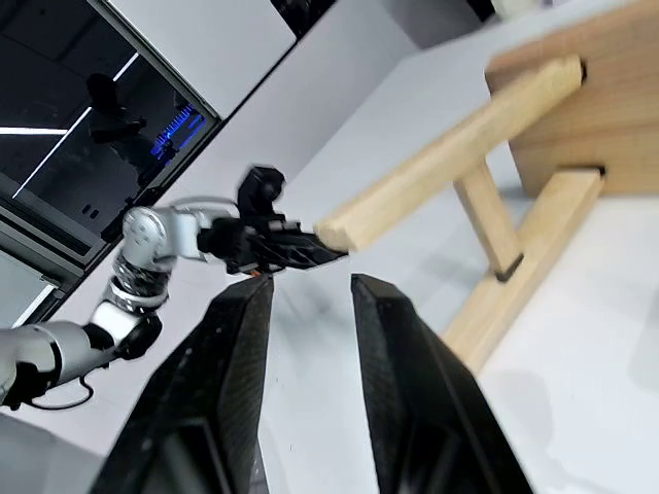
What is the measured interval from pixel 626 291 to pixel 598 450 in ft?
0.359

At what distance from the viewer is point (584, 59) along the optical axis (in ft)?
0.684

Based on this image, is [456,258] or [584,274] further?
[456,258]

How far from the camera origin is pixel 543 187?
11.89 inches

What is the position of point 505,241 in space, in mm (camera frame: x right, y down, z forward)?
(142, -18, 244)

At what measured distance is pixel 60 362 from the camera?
341mm

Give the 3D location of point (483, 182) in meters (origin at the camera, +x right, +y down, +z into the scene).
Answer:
(0.112, -0.057, 0.218)

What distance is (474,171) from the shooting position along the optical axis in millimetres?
210

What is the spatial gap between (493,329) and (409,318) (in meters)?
0.207

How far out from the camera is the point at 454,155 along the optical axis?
0.634 ft

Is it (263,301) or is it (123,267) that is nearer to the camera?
(263,301)

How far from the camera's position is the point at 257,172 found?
323mm

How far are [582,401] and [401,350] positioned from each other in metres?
0.216

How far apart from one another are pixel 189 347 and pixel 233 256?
0.278 metres

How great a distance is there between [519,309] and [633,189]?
0.133m

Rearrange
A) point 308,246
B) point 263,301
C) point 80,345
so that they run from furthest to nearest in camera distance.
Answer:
1. point 80,345
2. point 308,246
3. point 263,301

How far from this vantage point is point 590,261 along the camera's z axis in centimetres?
24.5

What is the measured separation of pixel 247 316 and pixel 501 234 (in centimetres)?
23.1

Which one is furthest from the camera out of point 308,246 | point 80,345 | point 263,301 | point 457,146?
point 80,345

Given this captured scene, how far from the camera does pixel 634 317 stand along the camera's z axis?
20.6 cm

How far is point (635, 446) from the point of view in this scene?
17.3cm

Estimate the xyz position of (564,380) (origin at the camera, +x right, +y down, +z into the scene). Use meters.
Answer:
(0.165, 0.079, 0.213)

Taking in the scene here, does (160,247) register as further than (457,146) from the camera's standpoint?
Yes
